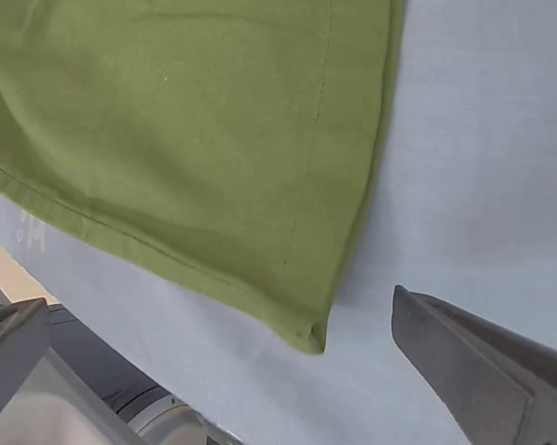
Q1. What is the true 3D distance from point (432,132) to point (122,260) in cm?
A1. 14 cm

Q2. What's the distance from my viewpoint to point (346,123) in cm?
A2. 12 cm

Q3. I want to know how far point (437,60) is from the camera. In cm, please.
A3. 10 cm

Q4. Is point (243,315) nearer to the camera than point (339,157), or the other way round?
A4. Point (339,157)

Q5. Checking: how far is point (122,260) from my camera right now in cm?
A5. 17 cm

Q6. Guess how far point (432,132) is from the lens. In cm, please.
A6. 11 cm

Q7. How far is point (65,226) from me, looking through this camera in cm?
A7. 19 cm

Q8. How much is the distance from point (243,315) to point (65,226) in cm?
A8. 11 cm

